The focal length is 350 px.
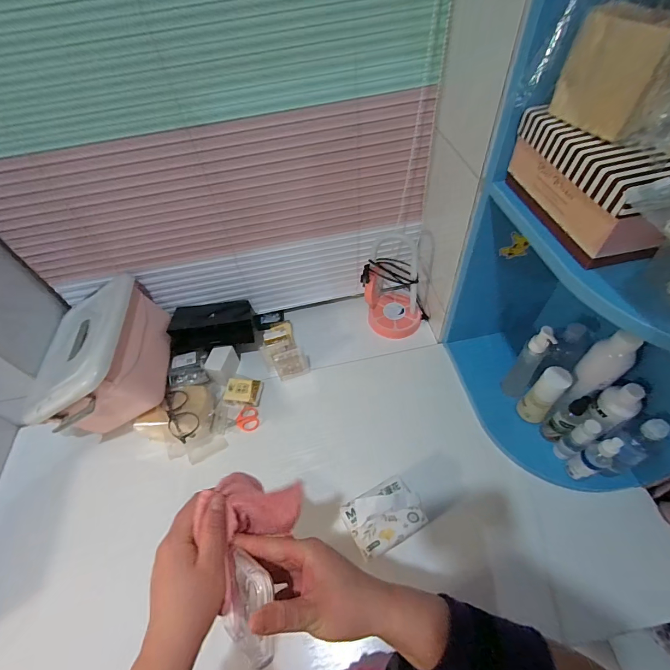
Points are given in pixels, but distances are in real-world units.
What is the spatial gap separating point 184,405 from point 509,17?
80.5cm

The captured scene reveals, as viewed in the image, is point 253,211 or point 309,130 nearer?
point 309,130

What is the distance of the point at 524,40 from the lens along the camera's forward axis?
0.39m

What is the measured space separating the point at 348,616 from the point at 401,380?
0.53 meters

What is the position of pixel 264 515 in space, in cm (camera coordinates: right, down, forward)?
(-6.9, 17.9, 34.8)

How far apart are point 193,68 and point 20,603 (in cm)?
92.5

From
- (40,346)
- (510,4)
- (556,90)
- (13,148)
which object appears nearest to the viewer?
(556,90)

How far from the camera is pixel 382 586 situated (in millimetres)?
303

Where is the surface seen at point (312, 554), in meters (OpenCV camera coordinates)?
(-0.020, 0.195, 0.313)

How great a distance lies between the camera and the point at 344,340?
2.876 ft

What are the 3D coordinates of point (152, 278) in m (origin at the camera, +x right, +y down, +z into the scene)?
(-0.412, -0.127, 0.794)

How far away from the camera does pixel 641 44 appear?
316 millimetres

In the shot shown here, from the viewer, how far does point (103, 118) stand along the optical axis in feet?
1.79

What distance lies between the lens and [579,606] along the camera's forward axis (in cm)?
52.4

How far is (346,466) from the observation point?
67.9 cm

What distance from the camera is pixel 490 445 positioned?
684mm

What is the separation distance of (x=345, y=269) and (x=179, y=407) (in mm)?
484

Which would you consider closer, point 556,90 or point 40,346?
point 556,90

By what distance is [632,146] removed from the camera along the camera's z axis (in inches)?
13.84

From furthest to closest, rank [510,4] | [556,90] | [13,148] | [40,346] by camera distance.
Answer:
[40,346]
[13,148]
[510,4]
[556,90]

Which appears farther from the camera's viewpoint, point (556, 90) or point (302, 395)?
point (302, 395)

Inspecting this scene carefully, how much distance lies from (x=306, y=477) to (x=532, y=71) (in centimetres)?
69.1

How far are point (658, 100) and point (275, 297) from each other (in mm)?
734
